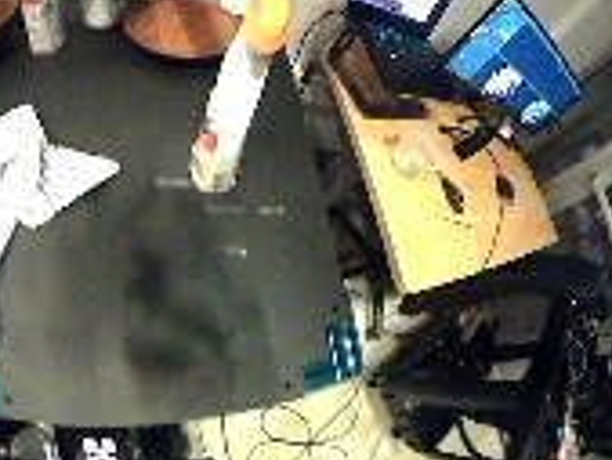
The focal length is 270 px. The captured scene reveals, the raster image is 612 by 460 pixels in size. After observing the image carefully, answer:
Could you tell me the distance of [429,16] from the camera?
0.647 metres

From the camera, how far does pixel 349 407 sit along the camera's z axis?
122.1 cm

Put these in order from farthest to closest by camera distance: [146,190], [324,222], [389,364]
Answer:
[389,364] > [324,222] > [146,190]

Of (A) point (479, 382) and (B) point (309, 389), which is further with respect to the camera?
(A) point (479, 382)

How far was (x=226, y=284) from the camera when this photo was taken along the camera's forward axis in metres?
0.354

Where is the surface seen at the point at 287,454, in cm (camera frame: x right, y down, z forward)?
(-6.2, 101.4, 101.9)

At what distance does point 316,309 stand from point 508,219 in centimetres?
87.0

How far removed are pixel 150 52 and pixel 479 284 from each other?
97.5 centimetres

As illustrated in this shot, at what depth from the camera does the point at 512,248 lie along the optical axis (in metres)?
0.800

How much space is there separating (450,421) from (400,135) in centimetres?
136.8

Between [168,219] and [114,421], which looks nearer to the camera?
[114,421]

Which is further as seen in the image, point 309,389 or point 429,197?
point 429,197

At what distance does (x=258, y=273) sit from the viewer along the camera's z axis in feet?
1.249

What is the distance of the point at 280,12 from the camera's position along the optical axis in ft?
0.552

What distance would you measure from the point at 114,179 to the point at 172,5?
0.464 m

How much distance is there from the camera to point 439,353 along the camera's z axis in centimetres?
132.6

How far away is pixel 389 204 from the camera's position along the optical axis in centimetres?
56.9

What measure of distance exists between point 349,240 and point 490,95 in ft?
3.271

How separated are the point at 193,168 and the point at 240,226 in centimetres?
10.9

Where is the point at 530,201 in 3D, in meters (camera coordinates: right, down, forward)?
(1.077, -0.120, 1.080)

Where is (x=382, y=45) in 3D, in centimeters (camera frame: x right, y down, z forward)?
(18.8, -43.2, 55.1)

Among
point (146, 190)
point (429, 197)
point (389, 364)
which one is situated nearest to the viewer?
point (146, 190)

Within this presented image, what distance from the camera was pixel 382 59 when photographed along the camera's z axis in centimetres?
53.1
